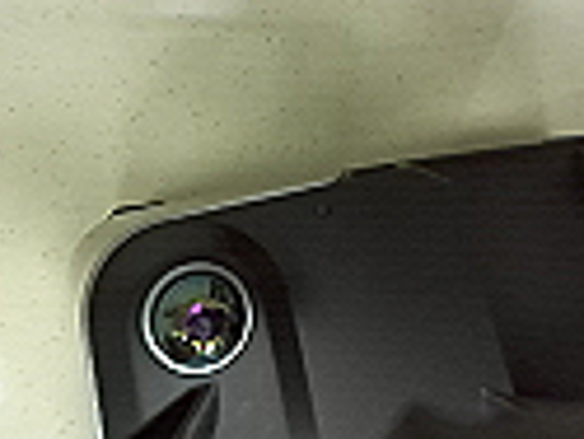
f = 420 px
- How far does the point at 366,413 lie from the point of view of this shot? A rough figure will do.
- ~23 centimetres
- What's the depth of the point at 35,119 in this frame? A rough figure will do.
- ~46 centimetres
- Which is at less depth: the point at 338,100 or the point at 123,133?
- the point at 123,133
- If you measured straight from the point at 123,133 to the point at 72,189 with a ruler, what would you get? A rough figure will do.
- ~8 centimetres
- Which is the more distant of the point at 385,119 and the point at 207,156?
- the point at 385,119
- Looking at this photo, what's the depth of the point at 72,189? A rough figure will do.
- ~46 centimetres
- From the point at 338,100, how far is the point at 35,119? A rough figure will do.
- ~37 centimetres
